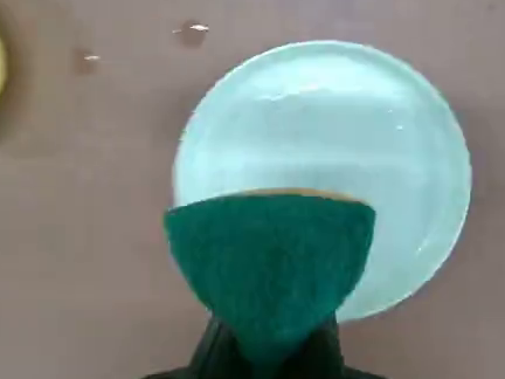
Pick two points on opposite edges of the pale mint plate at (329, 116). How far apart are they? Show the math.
True size: about 17.8 cm
Edges: (218, 81), (452, 248)
Apparent size = sqrt((452 - 218)^2 + (248 - 81)^2) = 287 px
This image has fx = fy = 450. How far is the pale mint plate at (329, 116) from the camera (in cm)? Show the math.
Depth = focal length * true size / apparent size = 450 * 17.8 / 287 = 27.9 cm
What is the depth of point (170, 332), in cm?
33.8
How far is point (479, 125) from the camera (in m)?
0.282
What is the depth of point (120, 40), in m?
0.278
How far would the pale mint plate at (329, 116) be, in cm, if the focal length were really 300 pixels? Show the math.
Depth = focal length * true size / apparent size = 300 * 17.8 / 287 = 18.6 cm
